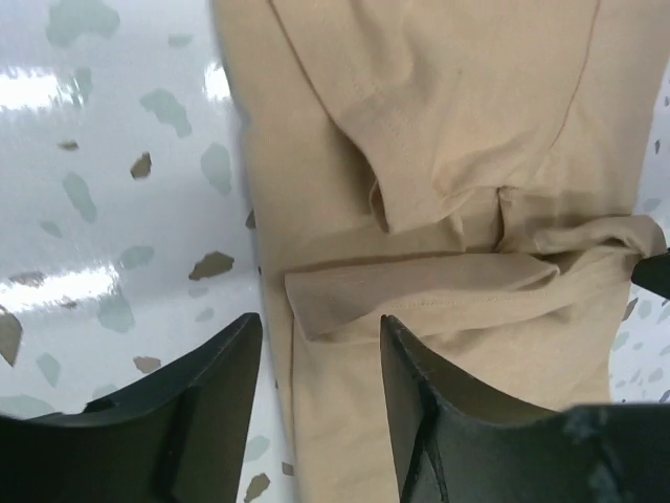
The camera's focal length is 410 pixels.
**Question:** For this image, determine the depth of point <275, 23>. (in centimeters) A rough figure will do.
**Answer:** approximately 15 cm

**Question:** Estimate depth: point <263, 84>. (in centimeters) A rough figure will do.
**Answer:** approximately 16 cm

**Question:** Which is nearer to the camera, would you say: point <77, 18> or point <302, 444>?
**Answer:** point <77, 18>

**Question:** Find the real distance, not the image one, between point <275, 23> and point <198, 236>. (in centimeters) A rough figure will do.
**Answer:** approximately 9 cm

